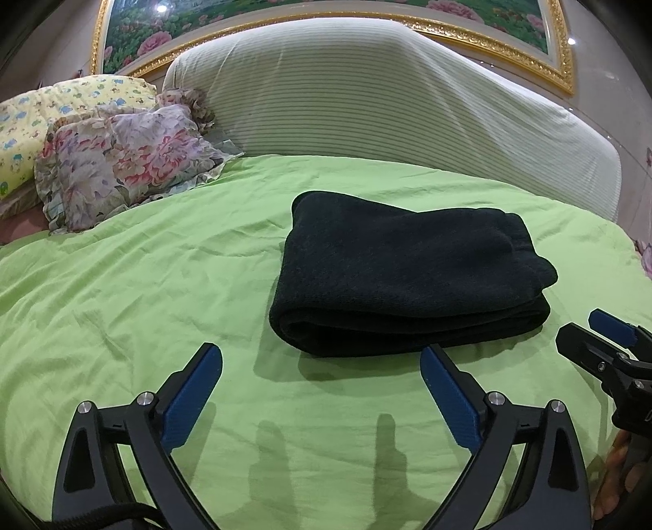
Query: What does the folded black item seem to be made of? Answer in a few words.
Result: Soft, thick fabric
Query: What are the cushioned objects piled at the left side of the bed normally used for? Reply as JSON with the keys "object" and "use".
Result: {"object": "pillows", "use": "supporting the head while resting or sleeping"}
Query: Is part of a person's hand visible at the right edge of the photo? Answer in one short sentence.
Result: Yes, some fingers can be seen near the lower right edge.
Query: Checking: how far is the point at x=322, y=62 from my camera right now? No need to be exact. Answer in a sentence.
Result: The camera is separated from the point at x=322, y=62 by 391 mm.
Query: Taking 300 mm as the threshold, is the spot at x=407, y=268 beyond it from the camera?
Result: no
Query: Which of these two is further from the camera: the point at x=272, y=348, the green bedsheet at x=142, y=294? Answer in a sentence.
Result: In terms of distance to the camera, between the point at x=272, y=348 and the green bedsheet at x=142, y=294 the larger belongs to the green bedsheet at x=142, y=294.
